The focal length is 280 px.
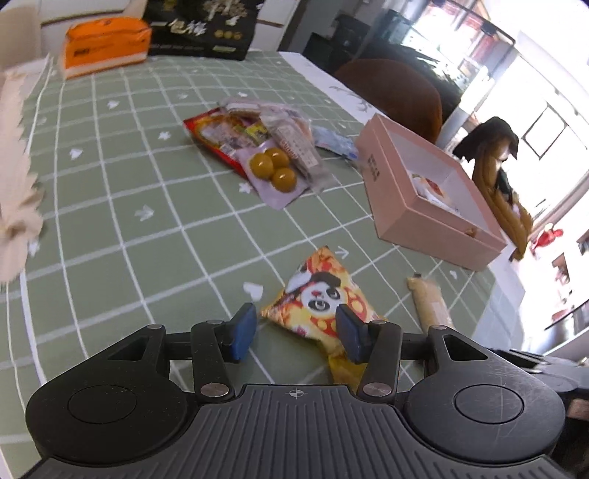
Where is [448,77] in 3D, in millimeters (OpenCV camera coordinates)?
(1206, -1303, 1621)

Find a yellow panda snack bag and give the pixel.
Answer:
[324, 299]

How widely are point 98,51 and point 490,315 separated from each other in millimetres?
706

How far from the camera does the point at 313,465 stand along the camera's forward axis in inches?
1.52

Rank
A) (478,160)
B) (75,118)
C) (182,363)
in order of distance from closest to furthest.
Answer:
(182,363) < (75,118) < (478,160)

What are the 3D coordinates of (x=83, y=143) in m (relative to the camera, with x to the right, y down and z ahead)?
(-0.218, -0.103, 0.208)

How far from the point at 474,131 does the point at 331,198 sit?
2027 millimetres

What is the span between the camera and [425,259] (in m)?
0.310

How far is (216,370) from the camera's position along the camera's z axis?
0.226ft

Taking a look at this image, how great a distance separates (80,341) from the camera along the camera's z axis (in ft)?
0.405

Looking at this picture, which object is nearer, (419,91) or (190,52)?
(190,52)

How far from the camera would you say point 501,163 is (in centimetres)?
161.9

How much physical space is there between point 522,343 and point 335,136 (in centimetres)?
44.4

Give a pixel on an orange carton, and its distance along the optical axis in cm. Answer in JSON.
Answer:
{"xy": [105, 46], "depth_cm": 26.7}

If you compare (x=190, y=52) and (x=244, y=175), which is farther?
(x=190, y=52)

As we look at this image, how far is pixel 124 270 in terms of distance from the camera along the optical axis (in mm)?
165

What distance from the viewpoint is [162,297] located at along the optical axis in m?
0.167

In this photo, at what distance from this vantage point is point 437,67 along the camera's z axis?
65.50 inches

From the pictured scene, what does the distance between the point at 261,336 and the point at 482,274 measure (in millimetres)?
365

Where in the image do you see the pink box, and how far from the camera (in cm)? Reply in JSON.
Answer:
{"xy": [423, 206], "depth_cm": 25.7}
